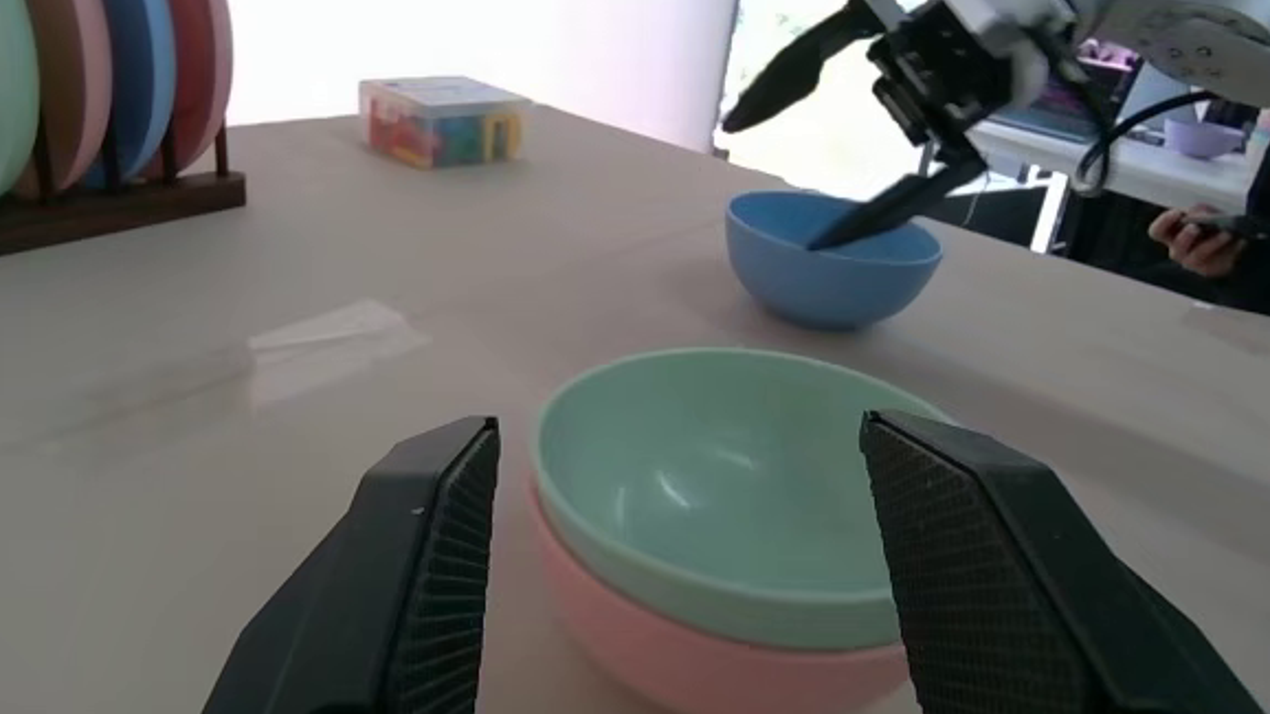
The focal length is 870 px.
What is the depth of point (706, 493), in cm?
30.4
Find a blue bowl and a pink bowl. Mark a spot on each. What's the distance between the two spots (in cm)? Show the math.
Blue bowl: at (840, 288), depth ~ 48.5 cm
Pink bowl: at (708, 677), depth ~ 20.2 cm
Offset in the image plane ~ 15.9 cm
Depth offset = 48.5 - 20.2 = 28.3 cm
Straight-line distance = sqrt(offset in the image plane**2 + depth offset**2) = sqrt(15.9**2 + 28.3**2) = 32.5 cm
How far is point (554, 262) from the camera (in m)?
0.566
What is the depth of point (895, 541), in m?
0.094
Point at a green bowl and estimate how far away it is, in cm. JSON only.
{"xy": [699, 473], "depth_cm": 30.7}
